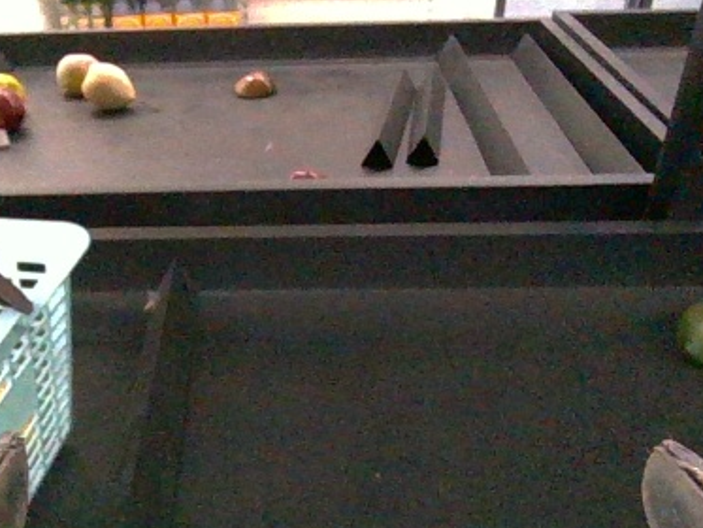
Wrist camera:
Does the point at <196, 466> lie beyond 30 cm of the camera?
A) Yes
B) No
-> A)
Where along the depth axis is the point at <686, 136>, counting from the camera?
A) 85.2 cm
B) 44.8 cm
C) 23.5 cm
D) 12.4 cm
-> A)
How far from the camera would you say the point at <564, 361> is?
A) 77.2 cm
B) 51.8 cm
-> A)
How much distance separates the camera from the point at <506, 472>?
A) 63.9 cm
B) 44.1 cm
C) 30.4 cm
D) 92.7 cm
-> A)
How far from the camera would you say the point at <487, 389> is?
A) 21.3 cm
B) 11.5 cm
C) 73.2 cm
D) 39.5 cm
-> C)
